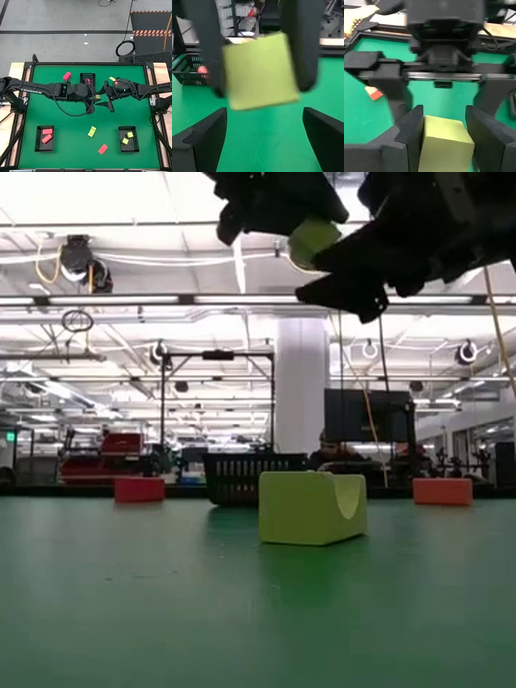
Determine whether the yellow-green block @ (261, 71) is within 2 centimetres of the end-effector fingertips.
No
